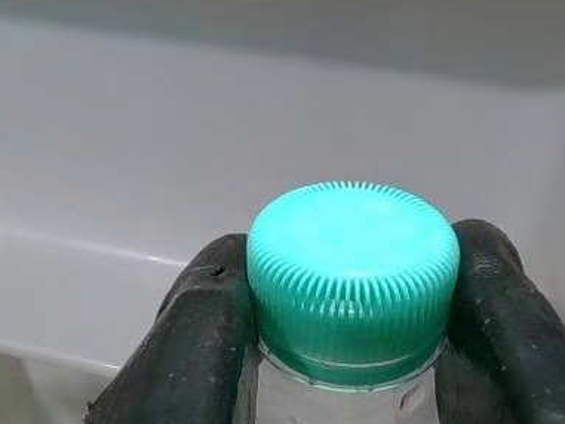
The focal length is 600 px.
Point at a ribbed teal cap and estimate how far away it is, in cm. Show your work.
Position in the image: (352, 261)
Endpoints: (251, 285), (453, 285)
Size in pixels = 453 - 251 = 202 px
True size ~ 2.7 cm
Depth = focal length * true size / size in pixels = 600 * 2.7 / 202 = 8.0 cm
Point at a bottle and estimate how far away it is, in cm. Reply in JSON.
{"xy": [352, 291], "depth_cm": 7.3}
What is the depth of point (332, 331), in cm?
7.5
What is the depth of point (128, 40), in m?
0.224
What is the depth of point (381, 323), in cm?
7.5
